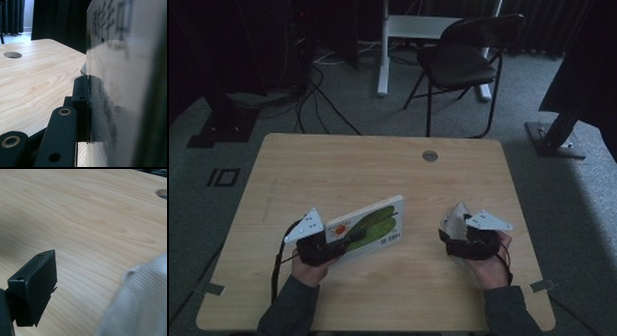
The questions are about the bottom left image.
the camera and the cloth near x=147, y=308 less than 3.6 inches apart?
no
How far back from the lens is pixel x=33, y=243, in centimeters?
24.3 centimeters
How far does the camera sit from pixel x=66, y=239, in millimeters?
244 millimeters
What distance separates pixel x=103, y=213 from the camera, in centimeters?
28.6 centimeters
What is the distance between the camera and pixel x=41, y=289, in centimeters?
7.7 centimeters
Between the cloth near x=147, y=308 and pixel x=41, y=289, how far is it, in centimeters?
11.3 centimeters
